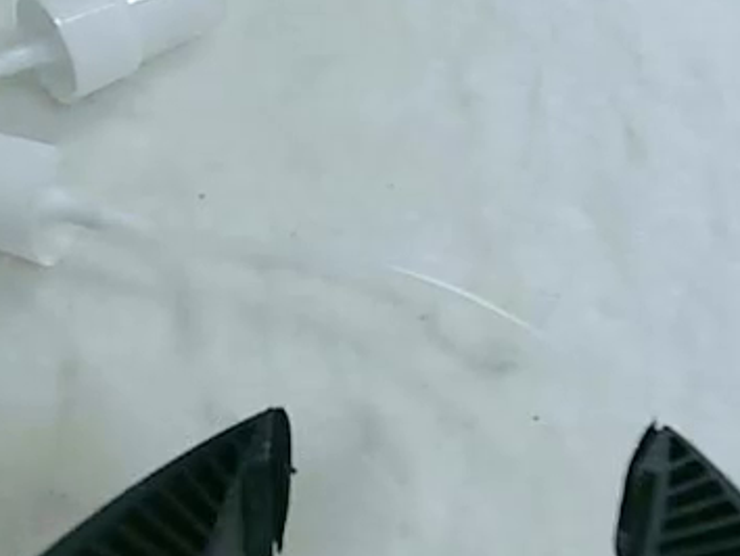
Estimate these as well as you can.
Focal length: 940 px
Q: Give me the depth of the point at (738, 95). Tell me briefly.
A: Somewhere near 22.4 cm.
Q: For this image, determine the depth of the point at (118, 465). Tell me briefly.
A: Maybe 16.5 cm.
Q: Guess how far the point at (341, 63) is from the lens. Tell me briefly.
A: Close to 21.4 cm.
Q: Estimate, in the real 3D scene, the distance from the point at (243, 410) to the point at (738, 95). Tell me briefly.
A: 13.9 cm or so.
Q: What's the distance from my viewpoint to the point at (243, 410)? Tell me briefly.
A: About 17.3 cm from the camera.
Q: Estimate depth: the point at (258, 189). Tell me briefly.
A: Close to 19.6 cm.
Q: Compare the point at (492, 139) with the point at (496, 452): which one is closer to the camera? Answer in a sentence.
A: The point at (496, 452) is closer to the camera.
